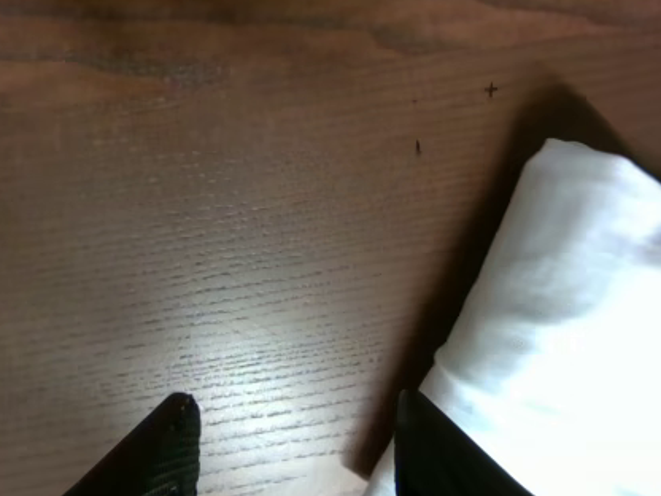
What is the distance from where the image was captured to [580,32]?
218mm

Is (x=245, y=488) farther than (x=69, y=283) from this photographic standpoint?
Yes

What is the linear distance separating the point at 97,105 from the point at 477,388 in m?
0.193

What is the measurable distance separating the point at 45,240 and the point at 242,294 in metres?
0.078

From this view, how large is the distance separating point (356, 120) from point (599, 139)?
11.2cm

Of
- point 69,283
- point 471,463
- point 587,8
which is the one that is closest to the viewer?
point 471,463

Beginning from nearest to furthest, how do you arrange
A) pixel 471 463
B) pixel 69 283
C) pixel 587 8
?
pixel 471 463
pixel 69 283
pixel 587 8

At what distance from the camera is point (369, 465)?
0.250 m

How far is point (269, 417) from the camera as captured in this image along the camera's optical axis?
0.229 meters

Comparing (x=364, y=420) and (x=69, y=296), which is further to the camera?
(x=364, y=420)

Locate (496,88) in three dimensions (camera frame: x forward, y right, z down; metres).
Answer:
(0.215, 0.067, -0.065)

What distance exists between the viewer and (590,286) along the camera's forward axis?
223mm

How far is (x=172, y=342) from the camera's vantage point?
0.207 metres

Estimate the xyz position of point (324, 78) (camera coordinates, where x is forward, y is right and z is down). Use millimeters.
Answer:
(195, -2, -64)

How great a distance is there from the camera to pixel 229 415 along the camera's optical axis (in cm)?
22.3

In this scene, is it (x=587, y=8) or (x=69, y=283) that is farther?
(x=587, y=8)

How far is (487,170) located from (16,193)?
0.610 feet

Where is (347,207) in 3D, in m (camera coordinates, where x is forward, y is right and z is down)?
(0.212, 0.006, -0.017)

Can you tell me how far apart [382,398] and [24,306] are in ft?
0.516

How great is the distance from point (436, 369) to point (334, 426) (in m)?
0.053

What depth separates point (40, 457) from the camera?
205 mm

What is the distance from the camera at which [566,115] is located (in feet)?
0.745

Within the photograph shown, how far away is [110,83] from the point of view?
175 millimetres
